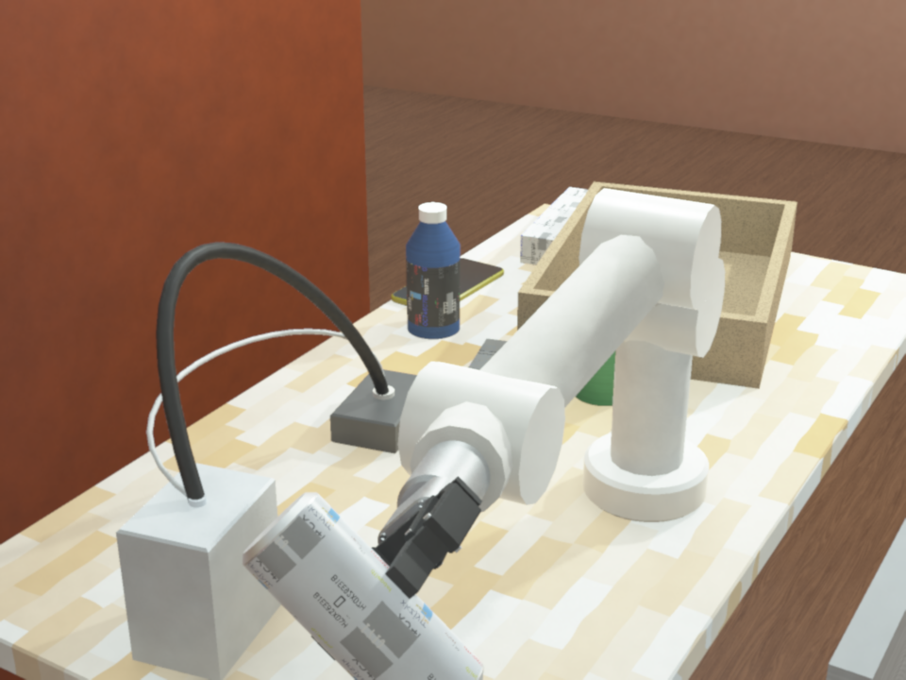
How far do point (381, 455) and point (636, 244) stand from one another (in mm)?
359

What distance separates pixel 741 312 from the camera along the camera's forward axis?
1529 mm

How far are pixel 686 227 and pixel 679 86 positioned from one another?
4113mm

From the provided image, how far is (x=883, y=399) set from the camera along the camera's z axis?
3029 millimetres

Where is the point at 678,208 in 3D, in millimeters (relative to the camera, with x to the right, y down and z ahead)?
(174, -102, 1022)

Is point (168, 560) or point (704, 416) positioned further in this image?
point (704, 416)

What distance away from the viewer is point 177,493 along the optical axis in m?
0.97

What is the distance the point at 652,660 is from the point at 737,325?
0.47m

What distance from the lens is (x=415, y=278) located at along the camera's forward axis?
1445 millimetres

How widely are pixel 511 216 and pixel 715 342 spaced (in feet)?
9.16

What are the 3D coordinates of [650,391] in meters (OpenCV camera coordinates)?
(0.166, 0.043, 1.106)

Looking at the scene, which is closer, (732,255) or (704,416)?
(704,416)

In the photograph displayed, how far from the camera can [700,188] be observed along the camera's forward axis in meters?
4.36

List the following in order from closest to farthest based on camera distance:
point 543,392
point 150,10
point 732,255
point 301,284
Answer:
1. point 543,392
2. point 301,284
3. point 150,10
4. point 732,255

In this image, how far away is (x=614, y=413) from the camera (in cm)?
114.2

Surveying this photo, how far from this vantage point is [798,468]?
1219 millimetres

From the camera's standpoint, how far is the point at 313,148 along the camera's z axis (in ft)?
6.25

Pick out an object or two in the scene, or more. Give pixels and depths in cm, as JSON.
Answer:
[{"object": "bottle", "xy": [432, 276], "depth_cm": 143.7}]
